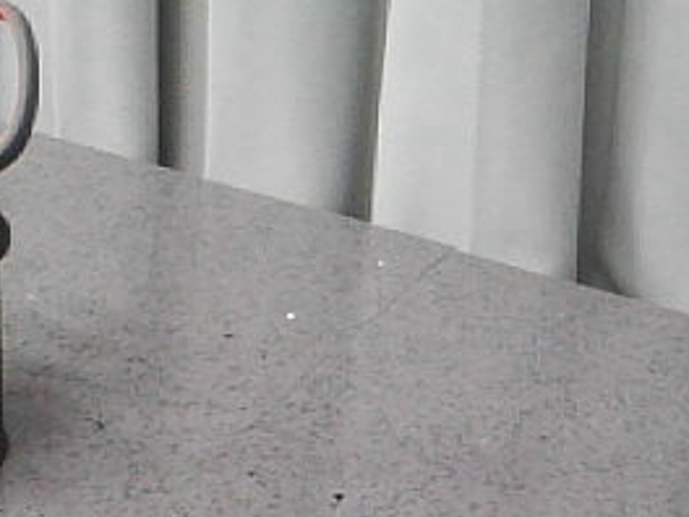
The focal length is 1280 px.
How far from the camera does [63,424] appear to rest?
539mm

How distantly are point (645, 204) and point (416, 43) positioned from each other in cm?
15.2

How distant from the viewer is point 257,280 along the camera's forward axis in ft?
2.237

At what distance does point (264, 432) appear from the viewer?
1.812 feet

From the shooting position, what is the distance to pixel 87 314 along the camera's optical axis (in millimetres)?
630

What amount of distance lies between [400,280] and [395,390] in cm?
11.4

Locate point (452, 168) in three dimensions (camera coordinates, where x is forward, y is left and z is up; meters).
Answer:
(0.722, -0.060, 0.050)

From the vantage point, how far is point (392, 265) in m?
0.721

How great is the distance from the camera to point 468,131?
70.9 cm

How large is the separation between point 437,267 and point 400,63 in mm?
115

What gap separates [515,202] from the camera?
0.715 m

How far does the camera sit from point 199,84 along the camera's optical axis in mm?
789

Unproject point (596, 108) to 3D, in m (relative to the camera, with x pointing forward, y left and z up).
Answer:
(0.704, -0.136, 0.081)

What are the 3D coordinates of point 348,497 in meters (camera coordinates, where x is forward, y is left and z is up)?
(0.518, -0.002, -0.097)

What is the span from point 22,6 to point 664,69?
407 mm

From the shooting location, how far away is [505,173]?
2.326 feet

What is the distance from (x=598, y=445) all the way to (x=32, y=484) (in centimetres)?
24.8
